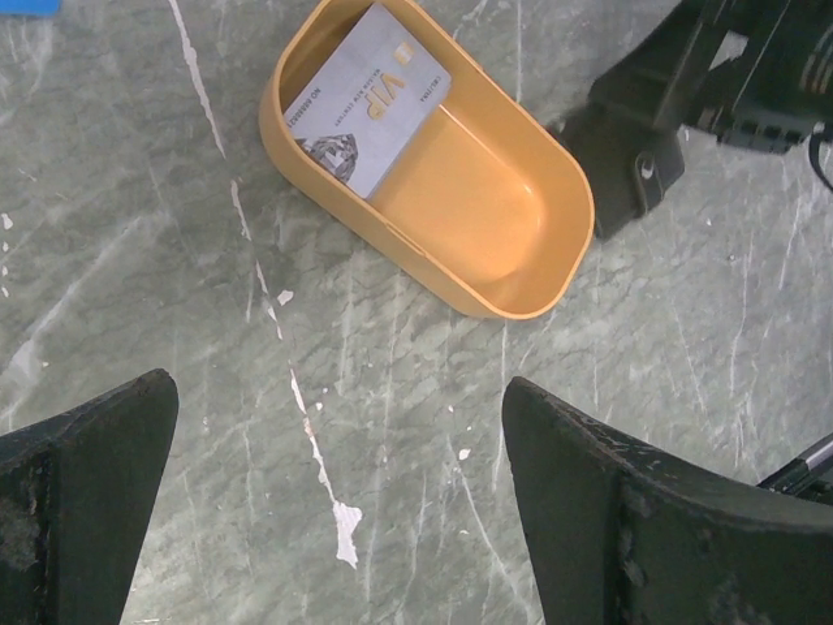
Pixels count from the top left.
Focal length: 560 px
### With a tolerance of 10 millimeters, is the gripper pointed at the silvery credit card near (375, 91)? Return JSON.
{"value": false}

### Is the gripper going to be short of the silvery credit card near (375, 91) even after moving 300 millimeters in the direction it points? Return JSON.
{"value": false}

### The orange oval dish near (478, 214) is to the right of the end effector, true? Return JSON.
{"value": true}

